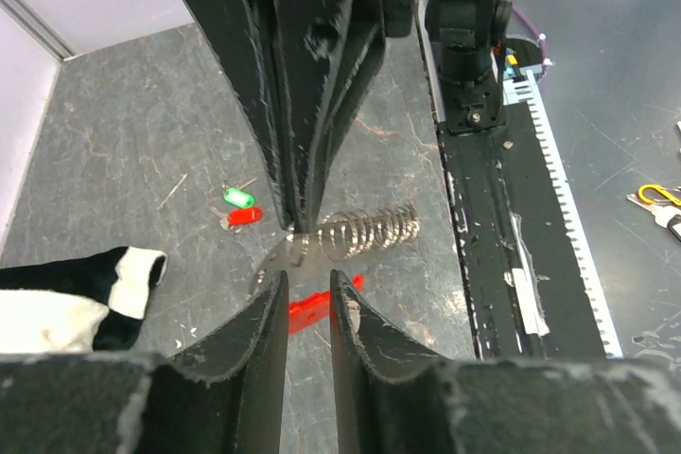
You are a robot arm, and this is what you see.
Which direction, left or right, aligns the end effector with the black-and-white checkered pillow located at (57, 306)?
The lateral correction needed for the black-and-white checkered pillow is to the left.
